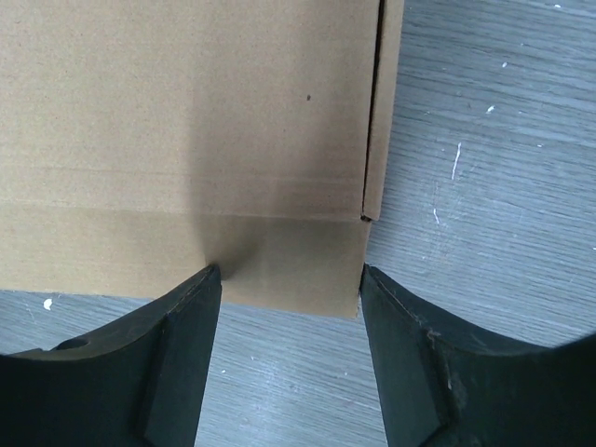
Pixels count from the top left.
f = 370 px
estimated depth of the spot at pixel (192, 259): 15 centimetres
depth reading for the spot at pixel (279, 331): 21 centimetres
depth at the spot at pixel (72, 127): 14 centimetres
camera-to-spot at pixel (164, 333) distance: 9 centimetres
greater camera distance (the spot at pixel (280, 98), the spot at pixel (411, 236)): the spot at pixel (411, 236)
